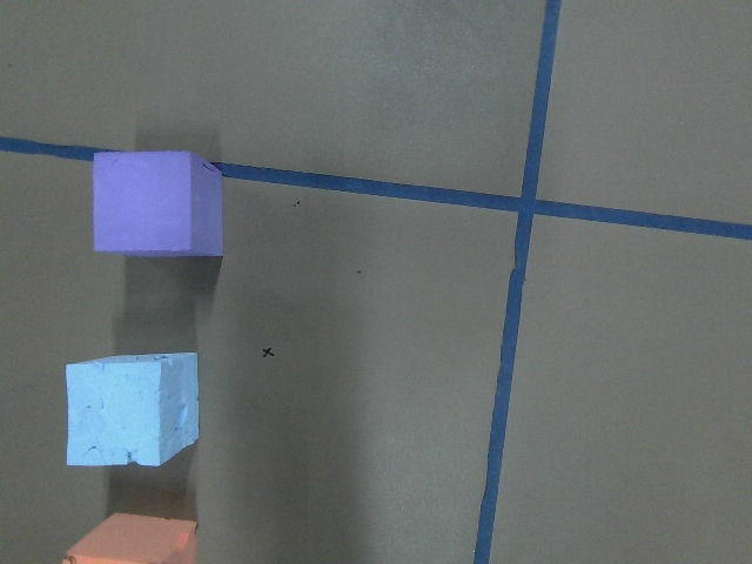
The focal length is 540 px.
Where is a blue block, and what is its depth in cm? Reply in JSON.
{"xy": [134, 402], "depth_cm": 32.1}
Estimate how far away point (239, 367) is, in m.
0.382
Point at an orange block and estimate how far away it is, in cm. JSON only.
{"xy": [126, 539], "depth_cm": 35.0}
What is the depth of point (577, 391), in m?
0.374
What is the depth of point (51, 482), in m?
0.386
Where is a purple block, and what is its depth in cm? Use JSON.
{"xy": [158, 199], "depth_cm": 32.4}
